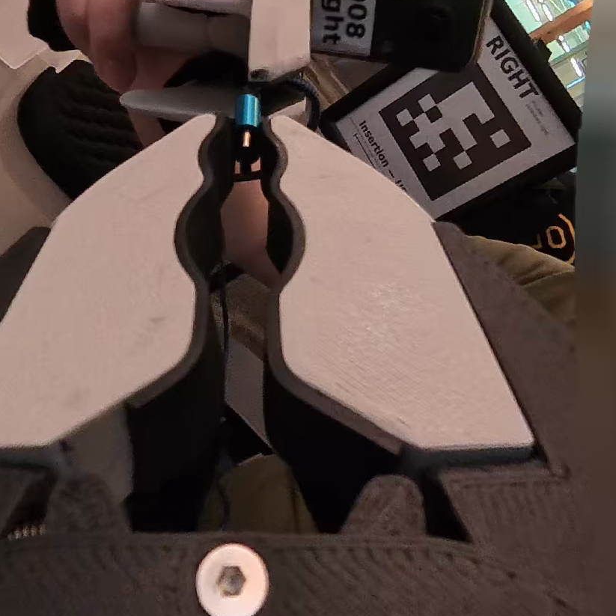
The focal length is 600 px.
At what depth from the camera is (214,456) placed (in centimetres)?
60.2

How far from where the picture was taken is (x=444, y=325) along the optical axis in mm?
83

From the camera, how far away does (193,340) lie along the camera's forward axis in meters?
0.078

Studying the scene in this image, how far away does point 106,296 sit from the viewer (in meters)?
0.082

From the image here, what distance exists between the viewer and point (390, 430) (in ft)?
0.235

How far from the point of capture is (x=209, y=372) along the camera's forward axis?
0.082m

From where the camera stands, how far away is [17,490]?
64 mm

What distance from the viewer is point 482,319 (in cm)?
8.4
